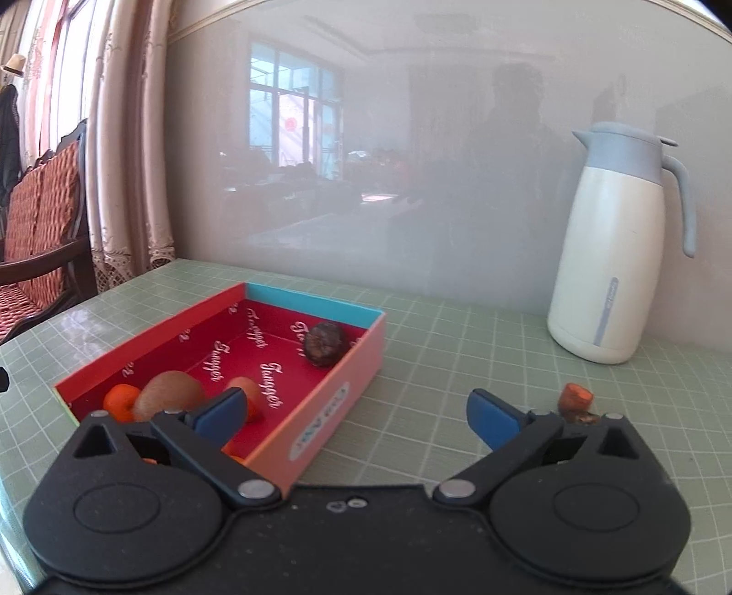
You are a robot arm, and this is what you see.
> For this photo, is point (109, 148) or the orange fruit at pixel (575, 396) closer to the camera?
the orange fruit at pixel (575, 396)
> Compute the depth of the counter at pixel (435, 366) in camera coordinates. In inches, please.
12.6 inches
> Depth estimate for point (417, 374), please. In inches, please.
12.1 inches
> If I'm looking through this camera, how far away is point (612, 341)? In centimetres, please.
29.0 centimetres
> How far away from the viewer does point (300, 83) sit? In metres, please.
0.457 metres
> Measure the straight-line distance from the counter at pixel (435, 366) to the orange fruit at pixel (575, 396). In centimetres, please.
13.7 centimetres
